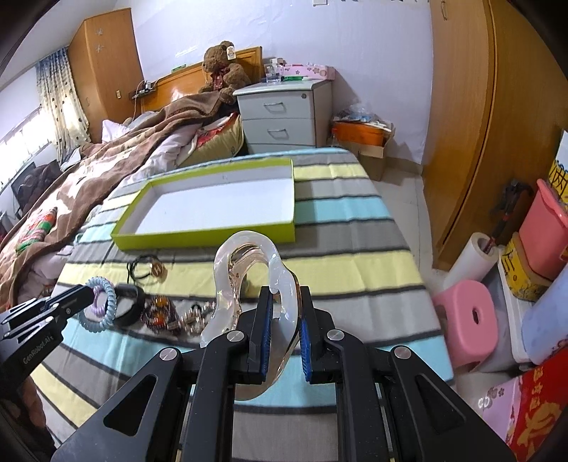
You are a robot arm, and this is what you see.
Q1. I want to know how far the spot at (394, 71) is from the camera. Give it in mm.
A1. Around 860 millimeters.

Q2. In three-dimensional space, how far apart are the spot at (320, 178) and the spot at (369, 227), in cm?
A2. approx 13.0 centimeters

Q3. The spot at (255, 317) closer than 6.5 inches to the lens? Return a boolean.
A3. true

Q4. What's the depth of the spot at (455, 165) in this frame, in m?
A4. It's roughly 0.554 meters from the lens.

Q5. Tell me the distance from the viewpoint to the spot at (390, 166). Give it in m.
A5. Around 1.288 meters.

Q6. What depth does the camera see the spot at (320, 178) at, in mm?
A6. The camera is 341 millimeters from the spot at (320, 178).

